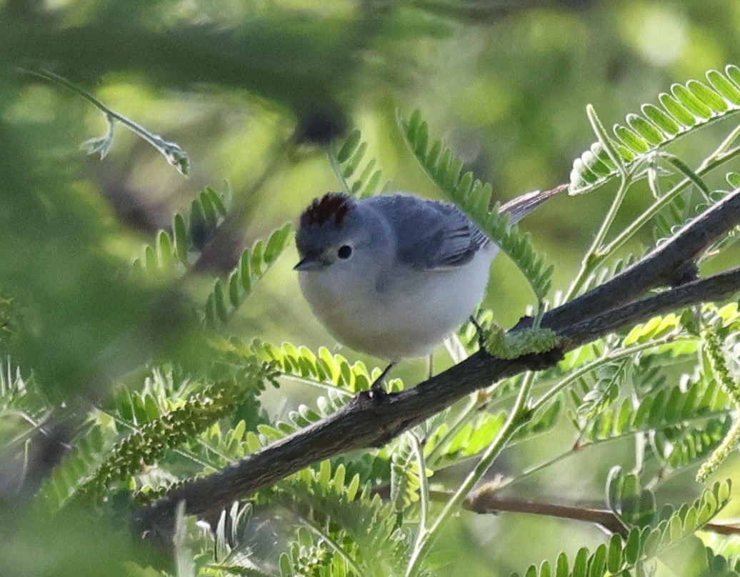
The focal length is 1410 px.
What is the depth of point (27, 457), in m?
0.271
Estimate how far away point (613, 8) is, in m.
0.522
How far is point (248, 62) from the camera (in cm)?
19.1
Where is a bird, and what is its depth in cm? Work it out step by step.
Location: (396, 268)
Opposite edges: (301, 284), (562, 188)
Size in pixels = √((562 - 301)² + (284 - 188)²) = 278 px
Real size ≈ 8.0 cm
Distance from the camera = focal length × real size / size in pixels = 1410 × 8.0 / 278 = 40.6 cm
